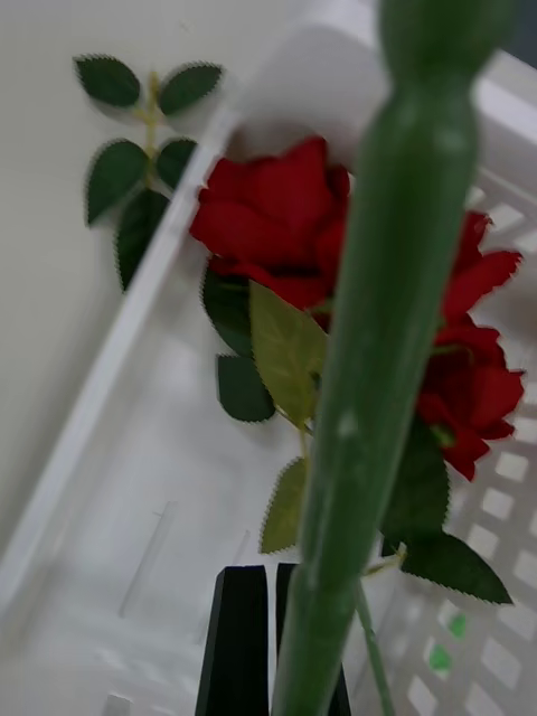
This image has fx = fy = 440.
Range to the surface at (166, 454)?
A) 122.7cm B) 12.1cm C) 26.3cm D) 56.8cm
C)

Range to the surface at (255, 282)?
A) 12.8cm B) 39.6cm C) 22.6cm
C)

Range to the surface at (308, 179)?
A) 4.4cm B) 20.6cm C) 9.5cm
B)

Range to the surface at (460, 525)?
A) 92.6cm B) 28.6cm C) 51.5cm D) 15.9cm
B)

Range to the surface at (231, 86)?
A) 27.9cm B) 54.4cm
A)

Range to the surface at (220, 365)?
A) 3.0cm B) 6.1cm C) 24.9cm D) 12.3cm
C)

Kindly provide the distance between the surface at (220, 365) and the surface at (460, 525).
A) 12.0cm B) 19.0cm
B)

